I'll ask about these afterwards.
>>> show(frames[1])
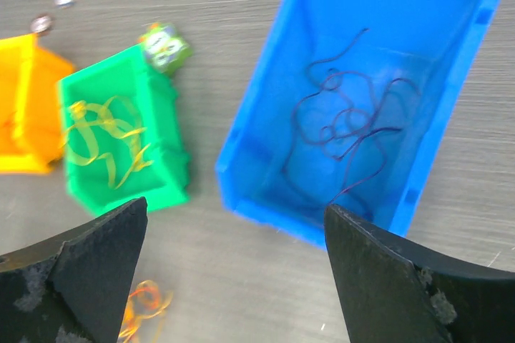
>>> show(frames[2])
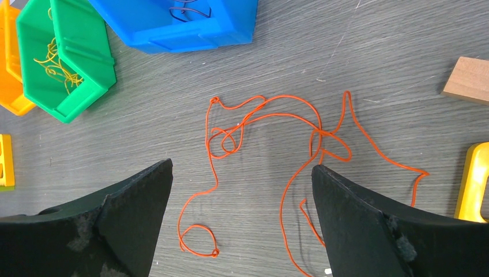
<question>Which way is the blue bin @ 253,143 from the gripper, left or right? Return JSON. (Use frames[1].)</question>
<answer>{"answer": "right"}</answer>
